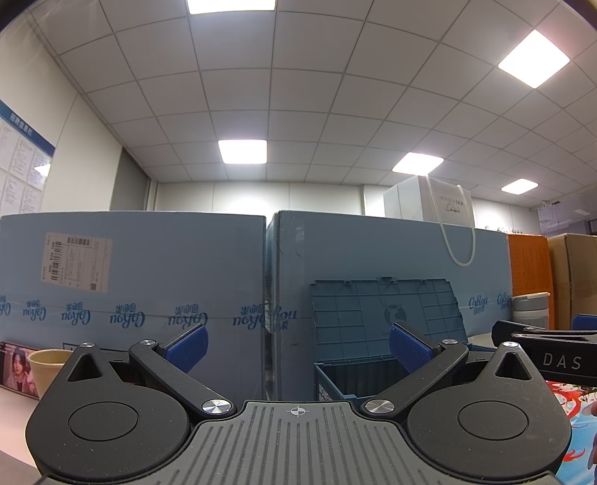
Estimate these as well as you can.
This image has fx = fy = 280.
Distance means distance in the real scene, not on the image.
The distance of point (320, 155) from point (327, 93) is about 1.2 meters.
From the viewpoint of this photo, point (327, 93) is 2.2 meters away.
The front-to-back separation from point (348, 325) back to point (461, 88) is 1.6 meters.
